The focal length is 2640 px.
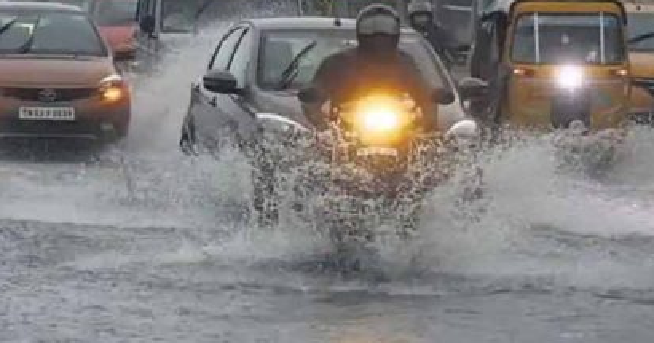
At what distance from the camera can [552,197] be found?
19013mm

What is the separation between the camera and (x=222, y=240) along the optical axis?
1569cm

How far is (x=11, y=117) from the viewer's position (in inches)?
925

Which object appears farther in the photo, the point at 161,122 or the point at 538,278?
the point at 161,122

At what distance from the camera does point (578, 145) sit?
22.9m

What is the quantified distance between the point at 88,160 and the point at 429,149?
903 centimetres

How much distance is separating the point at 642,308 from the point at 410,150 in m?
2.27

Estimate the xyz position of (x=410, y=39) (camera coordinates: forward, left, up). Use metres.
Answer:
(17.74, -0.56, 0.89)

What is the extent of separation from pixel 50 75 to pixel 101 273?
9.69 m

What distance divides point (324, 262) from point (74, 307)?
2.09 metres

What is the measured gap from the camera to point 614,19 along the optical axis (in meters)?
24.4

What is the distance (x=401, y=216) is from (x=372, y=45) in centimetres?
111

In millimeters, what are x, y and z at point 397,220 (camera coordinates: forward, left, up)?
(14478, -389, -271)

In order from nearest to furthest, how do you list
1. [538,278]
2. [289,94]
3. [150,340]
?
[150,340], [538,278], [289,94]

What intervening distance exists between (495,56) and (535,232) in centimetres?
796

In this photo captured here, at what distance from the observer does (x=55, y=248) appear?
15.6 metres

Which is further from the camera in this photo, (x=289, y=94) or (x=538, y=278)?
(x=289, y=94)

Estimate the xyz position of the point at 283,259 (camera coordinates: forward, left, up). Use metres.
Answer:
(14.66, 0.24, -0.49)

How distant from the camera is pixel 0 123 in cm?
2353

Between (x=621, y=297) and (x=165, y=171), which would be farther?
(x=165, y=171)

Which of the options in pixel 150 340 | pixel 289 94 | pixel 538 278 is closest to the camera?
pixel 150 340

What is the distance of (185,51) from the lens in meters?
27.1

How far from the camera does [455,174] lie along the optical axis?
1488 centimetres
